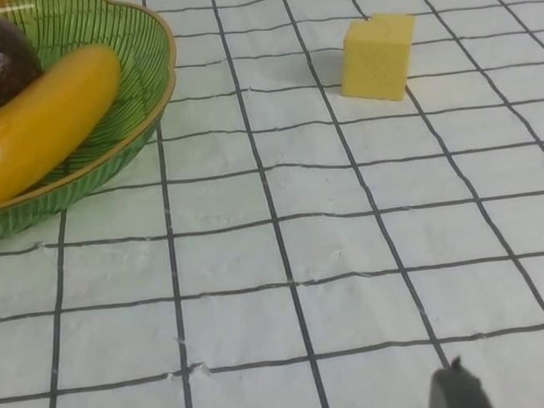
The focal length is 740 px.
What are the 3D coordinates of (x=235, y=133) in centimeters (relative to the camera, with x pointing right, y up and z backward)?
(-2.0, 3.7, -39.5)

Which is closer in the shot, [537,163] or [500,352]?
[500,352]

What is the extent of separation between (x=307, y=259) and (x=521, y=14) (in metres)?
0.28

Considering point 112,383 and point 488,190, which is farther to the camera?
point 488,190

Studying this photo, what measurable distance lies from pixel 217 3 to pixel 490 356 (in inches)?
13.35

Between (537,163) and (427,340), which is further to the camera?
(537,163)

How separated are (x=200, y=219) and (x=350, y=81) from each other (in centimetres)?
13.4

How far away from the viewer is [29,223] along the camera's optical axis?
0.32 m

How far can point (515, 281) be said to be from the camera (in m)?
0.30

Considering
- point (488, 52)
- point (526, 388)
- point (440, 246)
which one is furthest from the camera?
point (488, 52)

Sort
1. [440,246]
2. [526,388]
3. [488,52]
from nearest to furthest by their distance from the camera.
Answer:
[526,388], [440,246], [488,52]

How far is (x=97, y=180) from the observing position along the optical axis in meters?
0.33

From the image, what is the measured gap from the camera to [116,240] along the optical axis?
0.33 m

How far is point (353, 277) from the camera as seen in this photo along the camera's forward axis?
0.31 metres

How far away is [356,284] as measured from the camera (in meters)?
0.30

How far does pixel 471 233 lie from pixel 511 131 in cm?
8.7

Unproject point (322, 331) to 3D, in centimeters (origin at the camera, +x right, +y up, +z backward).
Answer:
(1.9, -4.9, -28.4)

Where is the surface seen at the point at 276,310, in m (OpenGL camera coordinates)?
(0.002, -0.042, -0.292)

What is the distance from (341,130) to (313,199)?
0.203ft

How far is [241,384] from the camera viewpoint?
0.866 ft

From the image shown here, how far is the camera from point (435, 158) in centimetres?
37.5

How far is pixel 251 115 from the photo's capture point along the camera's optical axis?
409 mm

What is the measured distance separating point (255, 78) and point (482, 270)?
0.628ft
